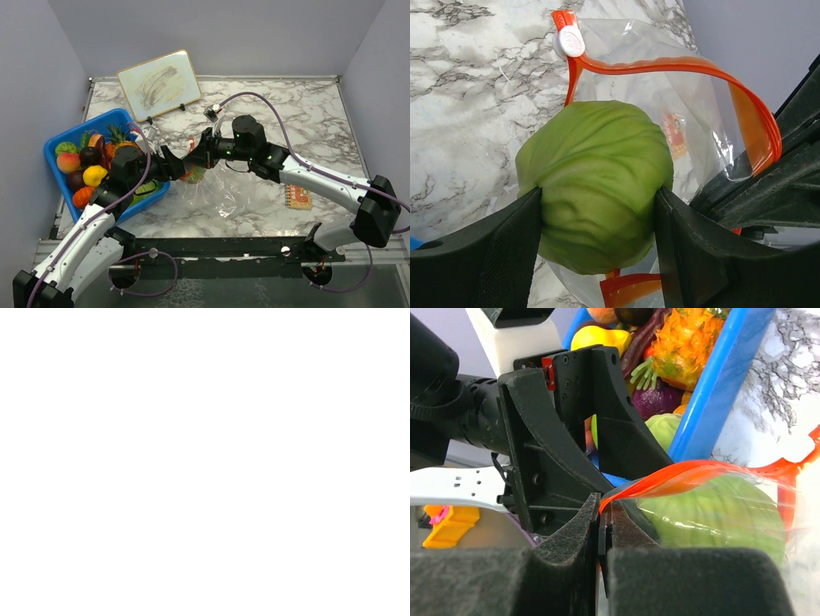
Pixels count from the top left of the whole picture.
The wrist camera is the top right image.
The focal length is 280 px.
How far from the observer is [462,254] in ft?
0.204

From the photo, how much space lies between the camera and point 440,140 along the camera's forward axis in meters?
0.268

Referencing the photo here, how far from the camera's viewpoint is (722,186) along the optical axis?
0.348ft

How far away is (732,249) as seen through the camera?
6.7cm

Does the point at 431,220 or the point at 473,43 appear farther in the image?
the point at 473,43

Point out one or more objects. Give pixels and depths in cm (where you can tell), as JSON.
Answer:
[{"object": "orange-red plastic zipper strip", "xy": [671, 64]}, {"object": "round green plastic toy cabbage", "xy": [594, 167], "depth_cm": 12.2}]

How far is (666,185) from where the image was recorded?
0.135m

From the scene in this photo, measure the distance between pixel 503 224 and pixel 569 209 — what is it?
3.5cm

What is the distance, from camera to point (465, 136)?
0.285 metres

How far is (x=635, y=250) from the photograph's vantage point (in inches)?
5.01

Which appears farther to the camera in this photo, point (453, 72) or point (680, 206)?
point (453, 72)

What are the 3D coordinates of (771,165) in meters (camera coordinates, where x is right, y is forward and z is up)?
(0.058, 0.103, -0.004)

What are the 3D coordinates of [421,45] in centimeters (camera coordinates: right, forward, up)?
(-19.2, 27.1, 10.7)

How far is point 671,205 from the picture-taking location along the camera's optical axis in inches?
4.35

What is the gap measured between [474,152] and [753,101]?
270mm

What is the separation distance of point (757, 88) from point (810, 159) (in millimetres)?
701

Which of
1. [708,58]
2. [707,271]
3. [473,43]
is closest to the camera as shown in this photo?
[707,271]

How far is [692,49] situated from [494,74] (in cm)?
54.4
